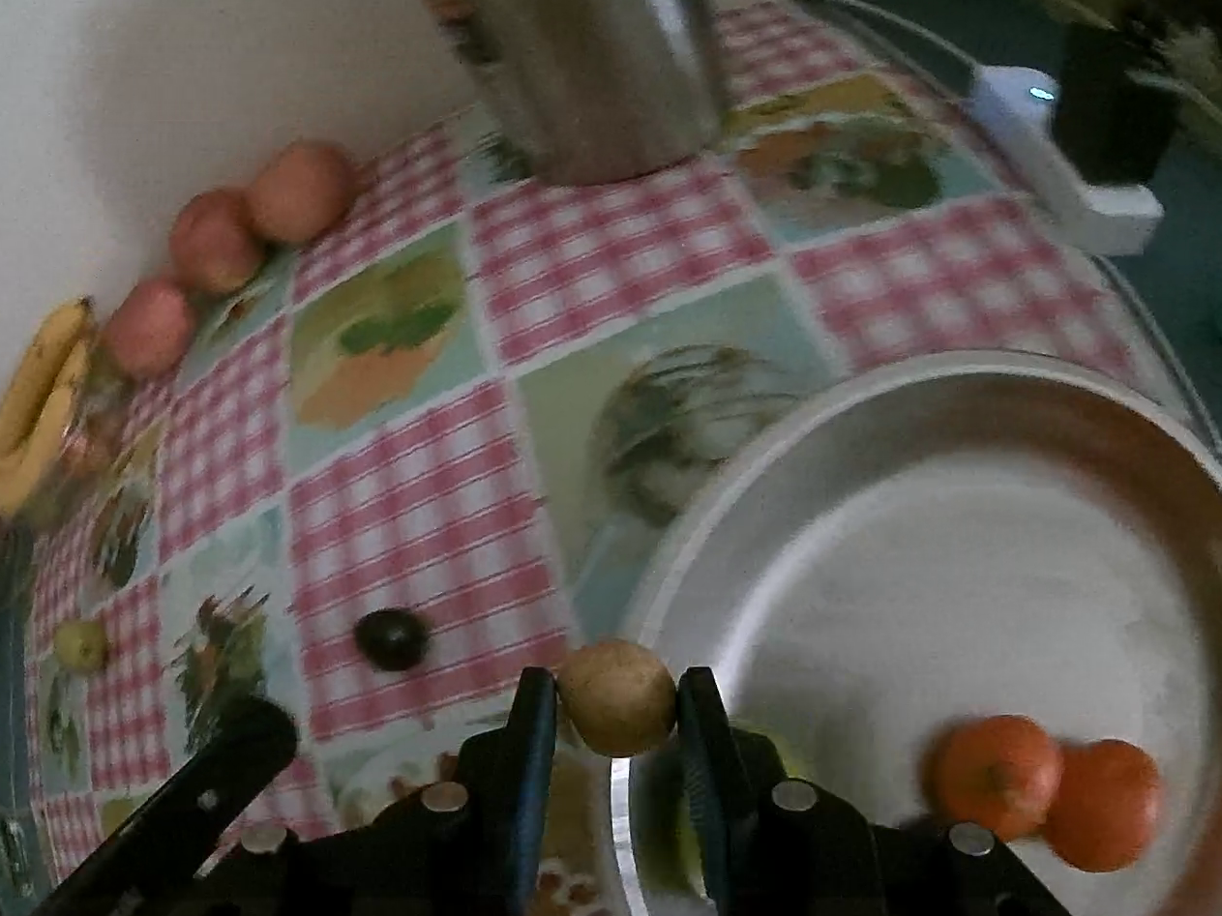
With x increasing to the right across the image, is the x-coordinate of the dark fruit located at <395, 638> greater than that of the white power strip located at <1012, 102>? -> No.
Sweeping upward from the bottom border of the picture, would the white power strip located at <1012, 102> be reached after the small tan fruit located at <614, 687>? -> Yes.
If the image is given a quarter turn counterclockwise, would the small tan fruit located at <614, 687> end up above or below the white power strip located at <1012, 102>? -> Below.
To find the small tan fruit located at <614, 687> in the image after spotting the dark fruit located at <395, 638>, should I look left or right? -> Right.
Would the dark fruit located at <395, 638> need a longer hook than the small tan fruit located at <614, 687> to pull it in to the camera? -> Yes.
